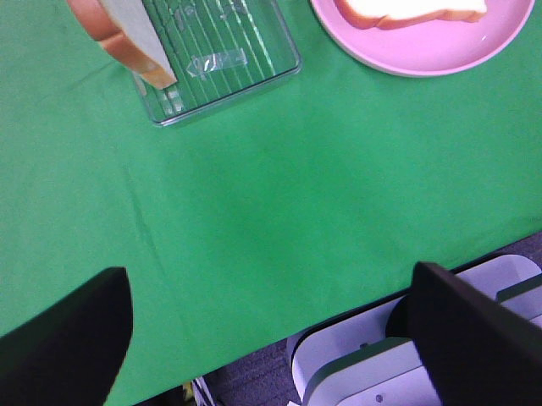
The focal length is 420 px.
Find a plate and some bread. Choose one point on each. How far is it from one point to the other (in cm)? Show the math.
Plate: at (434, 48), depth ~ 39.2 cm
Bread: at (386, 14), depth ~ 37.2 cm
Difference across the image ~ 5.5 cm
Depth difference = 39.2 - 37.2 = 2.0 cm
Straight-line distance = sqrt(difference across the image**2 + depth difference**2) = sqrt(5.5**2 + 2.0**2) = 5.9 cm
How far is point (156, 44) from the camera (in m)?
0.355
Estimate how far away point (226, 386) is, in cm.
108.0
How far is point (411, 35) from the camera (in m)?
0.393
